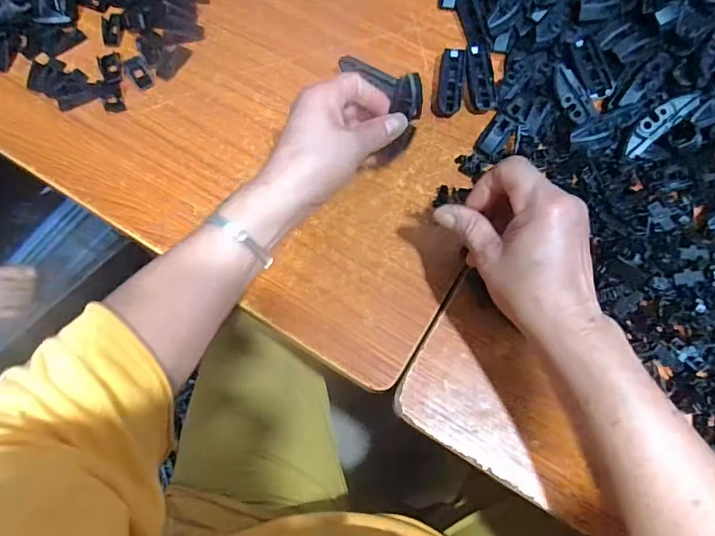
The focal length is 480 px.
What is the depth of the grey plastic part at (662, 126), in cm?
40.2
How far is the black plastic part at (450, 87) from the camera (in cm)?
46.4
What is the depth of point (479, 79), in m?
0.46
